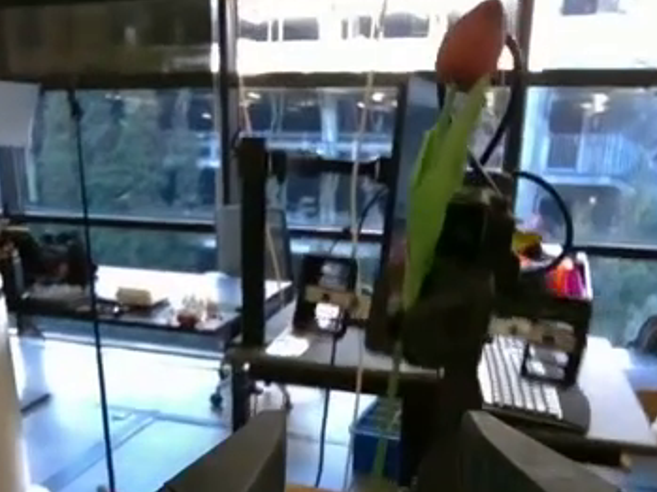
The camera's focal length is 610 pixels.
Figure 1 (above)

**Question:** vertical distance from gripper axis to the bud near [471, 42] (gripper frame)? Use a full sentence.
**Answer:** According to the wrist camera, the bud near [471, 42] sits relative to the claw's center line at 8.6 centimeters up.

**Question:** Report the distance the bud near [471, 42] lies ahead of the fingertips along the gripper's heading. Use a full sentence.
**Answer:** The approach depth from the fingertips to the bud near [471, 42] is about 22.1 centimeters.

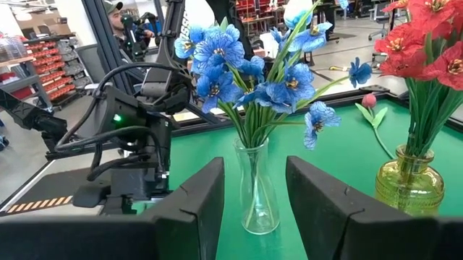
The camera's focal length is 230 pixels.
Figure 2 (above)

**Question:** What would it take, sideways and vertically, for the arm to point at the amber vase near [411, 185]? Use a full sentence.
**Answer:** Aligning the claw with the amber vase near [411, 185] in the gripper frame takes 18.8 centimeters to the right and 9.3 centimeters down.

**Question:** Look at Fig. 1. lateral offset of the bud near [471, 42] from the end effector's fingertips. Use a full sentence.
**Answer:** The arm's lateral step to align the jaws with the bud near [471, 42] is 6.0 centimeters to the right.

